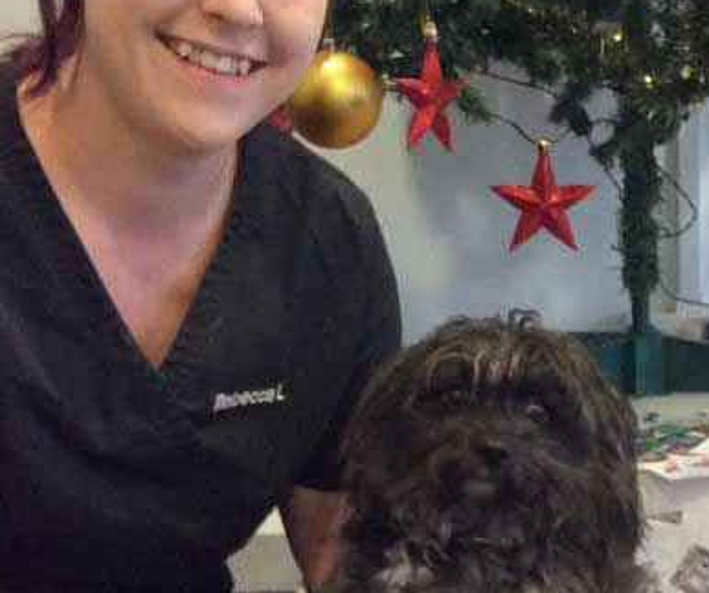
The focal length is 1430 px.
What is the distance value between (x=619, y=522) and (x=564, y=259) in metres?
1.15

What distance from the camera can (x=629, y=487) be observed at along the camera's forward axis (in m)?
1.20

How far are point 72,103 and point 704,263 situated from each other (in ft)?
4.36

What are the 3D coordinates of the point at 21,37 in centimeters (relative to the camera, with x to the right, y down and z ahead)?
(-33, -26, 147)

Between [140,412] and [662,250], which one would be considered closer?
[140,412]

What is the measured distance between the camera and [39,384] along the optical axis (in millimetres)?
1171

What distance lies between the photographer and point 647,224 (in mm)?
1902

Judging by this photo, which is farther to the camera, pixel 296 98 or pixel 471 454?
pixel 296 98

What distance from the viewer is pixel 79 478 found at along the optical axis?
1.21 meters

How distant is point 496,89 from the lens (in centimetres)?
223

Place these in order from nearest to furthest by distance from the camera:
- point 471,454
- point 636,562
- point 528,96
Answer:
point 471,454
point 636,562
point 528,96

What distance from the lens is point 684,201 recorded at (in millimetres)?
2240

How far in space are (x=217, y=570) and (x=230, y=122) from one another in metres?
0.45

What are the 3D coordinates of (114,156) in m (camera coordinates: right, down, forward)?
(-0.20, -0.12, 1.23)

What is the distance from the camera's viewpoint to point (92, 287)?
1200 millimetres

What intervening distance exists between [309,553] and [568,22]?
0.68 meters

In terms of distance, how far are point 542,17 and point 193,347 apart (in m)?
0.65

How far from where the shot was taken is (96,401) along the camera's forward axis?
1205 mm

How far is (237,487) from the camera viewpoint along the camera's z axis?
1.29 metres

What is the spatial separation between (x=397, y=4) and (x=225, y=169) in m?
0.37

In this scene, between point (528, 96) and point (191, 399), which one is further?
point (528, 96)

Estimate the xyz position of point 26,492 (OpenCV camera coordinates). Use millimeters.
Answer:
(-265, 160, 1194)

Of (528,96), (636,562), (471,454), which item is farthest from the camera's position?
(528,96)
